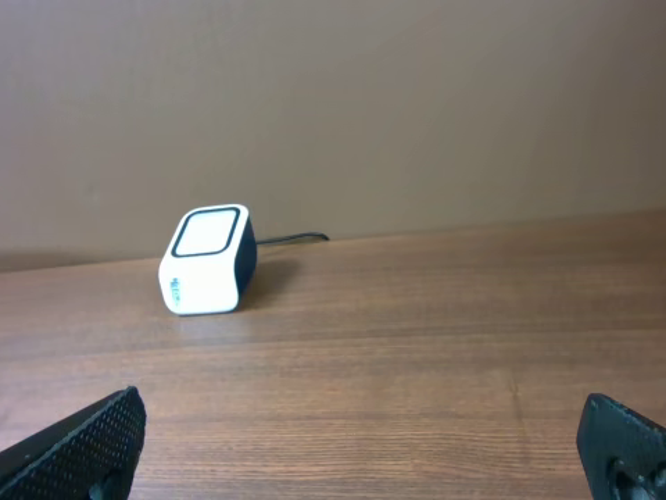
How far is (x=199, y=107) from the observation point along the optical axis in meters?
0.597

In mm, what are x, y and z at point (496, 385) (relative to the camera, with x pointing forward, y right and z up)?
(345, 128, -106)

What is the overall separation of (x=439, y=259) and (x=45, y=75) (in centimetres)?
56.1

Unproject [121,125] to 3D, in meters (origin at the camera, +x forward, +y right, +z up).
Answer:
(0.623, -0.284, 0.168)

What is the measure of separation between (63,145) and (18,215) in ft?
0.501

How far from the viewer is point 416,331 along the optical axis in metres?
0.426

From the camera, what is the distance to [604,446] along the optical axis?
82 mm

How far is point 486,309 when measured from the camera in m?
0.438

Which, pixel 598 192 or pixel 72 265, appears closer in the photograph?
pixel 598 192

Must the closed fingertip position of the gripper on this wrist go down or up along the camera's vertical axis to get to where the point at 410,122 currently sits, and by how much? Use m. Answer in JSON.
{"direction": "up", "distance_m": 0.196}

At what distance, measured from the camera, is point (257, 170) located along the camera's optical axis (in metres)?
0.625

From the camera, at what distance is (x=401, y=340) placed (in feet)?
1.367

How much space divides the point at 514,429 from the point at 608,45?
0.448 m

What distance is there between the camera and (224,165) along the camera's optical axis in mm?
628

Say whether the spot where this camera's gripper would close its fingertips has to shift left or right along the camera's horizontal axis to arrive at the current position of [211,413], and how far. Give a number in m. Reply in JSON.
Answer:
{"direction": "left", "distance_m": 0.105}

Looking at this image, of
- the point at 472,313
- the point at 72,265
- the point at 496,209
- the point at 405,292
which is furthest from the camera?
the point at 72,265

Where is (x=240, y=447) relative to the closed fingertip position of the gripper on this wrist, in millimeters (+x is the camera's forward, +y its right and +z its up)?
(242, -74, -111)

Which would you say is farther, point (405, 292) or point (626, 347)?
point (405, 292)

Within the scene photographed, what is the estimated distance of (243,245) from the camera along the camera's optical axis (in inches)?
21.09

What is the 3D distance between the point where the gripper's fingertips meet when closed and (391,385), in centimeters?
28.5

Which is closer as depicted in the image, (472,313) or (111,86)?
(472,313)

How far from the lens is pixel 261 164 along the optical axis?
24.42 inches

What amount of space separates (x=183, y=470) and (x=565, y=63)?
56.3 cm

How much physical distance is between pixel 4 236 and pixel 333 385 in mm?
638

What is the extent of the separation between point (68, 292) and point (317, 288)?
1.191ft

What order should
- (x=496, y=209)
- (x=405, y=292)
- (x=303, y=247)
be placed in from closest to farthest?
(x=405, y=292)
(x=496, y=209)
(x=303, y=247)

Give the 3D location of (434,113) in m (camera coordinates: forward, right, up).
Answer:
(0.556, 0.128, 0.171)
